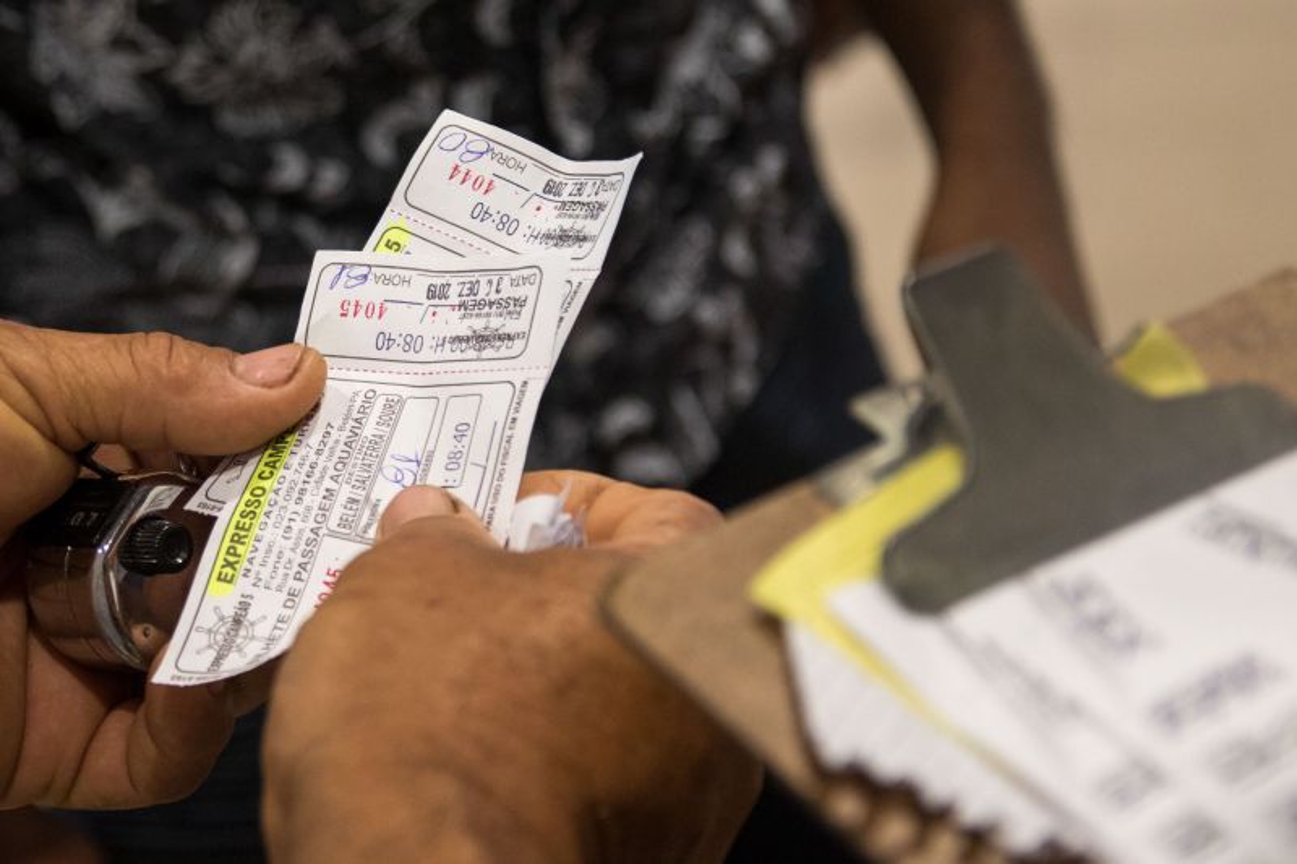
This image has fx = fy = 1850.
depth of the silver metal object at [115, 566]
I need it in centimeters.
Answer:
40.8cm.
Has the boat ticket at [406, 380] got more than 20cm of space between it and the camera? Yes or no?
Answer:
Yes.
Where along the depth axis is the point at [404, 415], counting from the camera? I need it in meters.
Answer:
0.411m.
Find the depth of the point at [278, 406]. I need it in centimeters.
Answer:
41.0cm.
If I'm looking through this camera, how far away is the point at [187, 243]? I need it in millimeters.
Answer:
515mm.
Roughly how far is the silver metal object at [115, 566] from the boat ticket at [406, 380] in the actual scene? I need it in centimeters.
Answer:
7.6cm.
